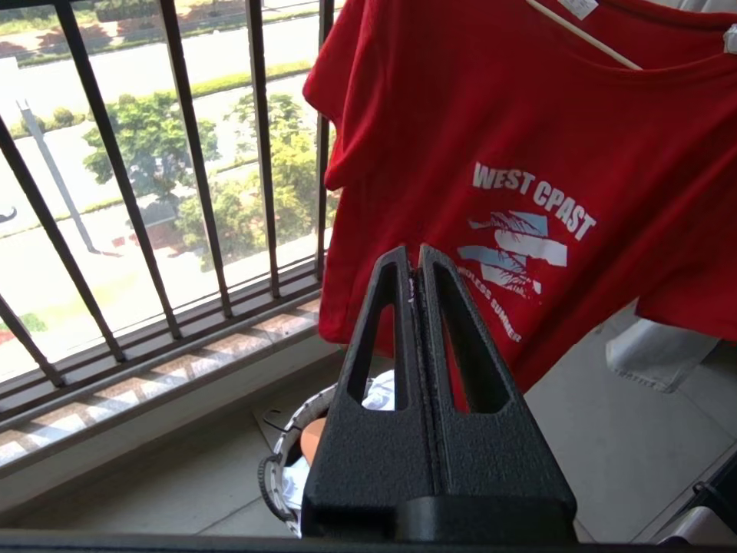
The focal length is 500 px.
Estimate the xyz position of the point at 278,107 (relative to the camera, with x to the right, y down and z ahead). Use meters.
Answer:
(-0.143, -0.274, 0.824)

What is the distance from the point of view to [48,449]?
85.3cm

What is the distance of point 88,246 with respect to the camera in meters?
0.778

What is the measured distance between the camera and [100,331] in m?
0.891

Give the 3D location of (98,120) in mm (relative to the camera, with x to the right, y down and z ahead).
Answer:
(-347, -202, 659)

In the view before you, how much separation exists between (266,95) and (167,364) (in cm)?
54.5

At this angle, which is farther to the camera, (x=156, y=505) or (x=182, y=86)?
(x=156, y=505)

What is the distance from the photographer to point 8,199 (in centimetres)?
65.8

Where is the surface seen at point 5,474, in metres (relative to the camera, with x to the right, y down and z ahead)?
(-0.594, 0.325, 0.831)

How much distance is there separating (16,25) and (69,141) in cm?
14.0

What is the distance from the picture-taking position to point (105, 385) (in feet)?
2.987

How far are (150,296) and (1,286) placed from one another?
0.225 m

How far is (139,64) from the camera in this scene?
25.57 inches

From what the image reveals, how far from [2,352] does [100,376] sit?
0.494 ft

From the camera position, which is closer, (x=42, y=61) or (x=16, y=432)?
(x=42, y=61)

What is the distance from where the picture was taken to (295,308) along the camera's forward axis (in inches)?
44.39

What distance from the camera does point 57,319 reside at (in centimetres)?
82.6

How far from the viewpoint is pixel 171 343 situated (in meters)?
0.969

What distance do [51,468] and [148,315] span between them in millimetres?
308

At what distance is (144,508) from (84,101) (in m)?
0.772

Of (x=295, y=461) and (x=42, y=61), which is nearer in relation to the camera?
(x=42, y=61)
